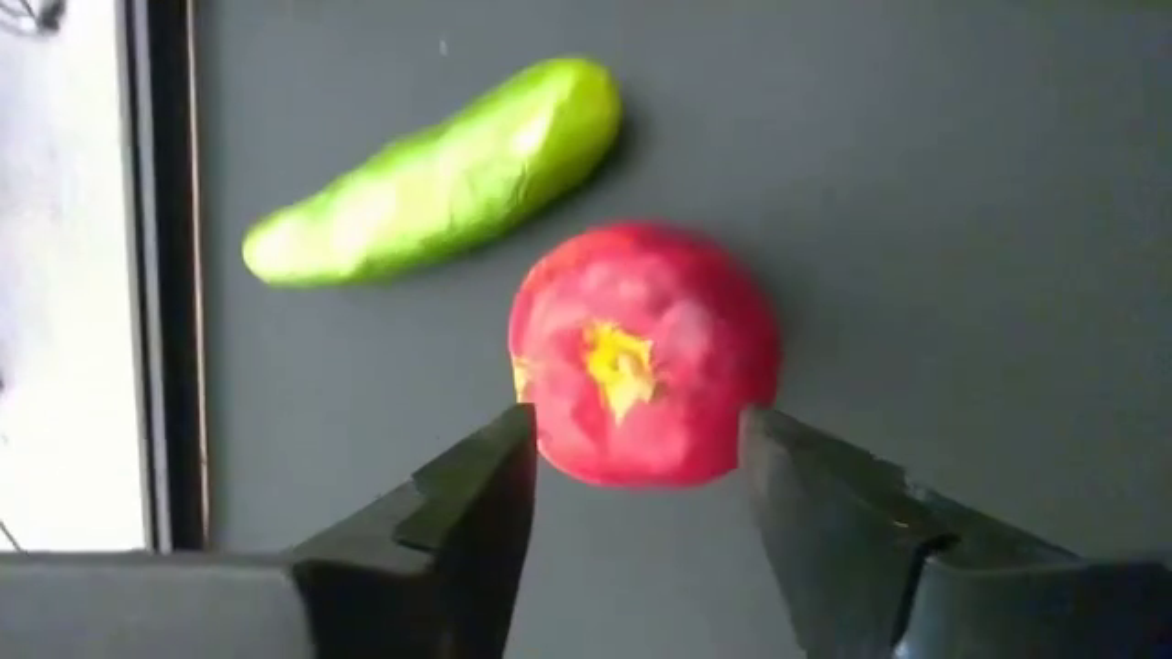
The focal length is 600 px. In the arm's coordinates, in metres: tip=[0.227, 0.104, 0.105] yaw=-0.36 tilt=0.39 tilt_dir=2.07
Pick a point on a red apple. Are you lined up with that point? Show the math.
Red apple: pixel (640, 357)
Where the gripper would land: (676, 402)
Gap right in the image: about -0.009 m
Gap up in the image: about 0.010 m
Image right, in the arm's axes = (cos(yaw), sin(yaw)) = (cos(-0.36), sin(-0.36)) = (0.936, -0.352)
Image up, in the arm's axes = (-sin(yaw), cos(yaw)) = (0.352, 0.936)
Move = gap right * image right + gap up * image up = -0.009 * (0.936, -0.352) + 0.010 * (0.352, 0.936) = (-0.005, 0.013) m
New position = tip + move = (0.227, 0.104) + (-0.005, 0.013) = (0.222, 0.117) m
Distance to move = sqrt((-0.005)^2 + 0.013^2) = 0.014 m
Lined up (within 0.02 m)? 0.014 < 0.02, so yes
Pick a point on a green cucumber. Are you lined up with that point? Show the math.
Green cucumber: pixel (440, 174)
Where the gripper would land: (676, 402)
Gap right in the image: about -0.085 m
Gap up in the image: about 0.064 m
Image right, in the arm's axes = (cos(yaw), sin(yaw)) = (cos(-0.36), sin(-0.36)) = (0.936, -0.352)
Image up, in the arm's axes = (-sin(yaw), cos(yaw)) = (0.352, 0.936)
Move = gap right * image right + gap up * image up = -0.085 * (0.936, -0.352) + 0.064 * (0.352, 0.936) = (-0.057, 0.090) m
New position = tip + move = (0.227, 0.104) + (-0.057, 0.090) = (0.170, 0.194) m
Distance to move = sqrt((-0.057)^2 + 0.090^2) = 0.107 m
Lined up (within 0.02 m)? 0.107 >= 0.02, so no
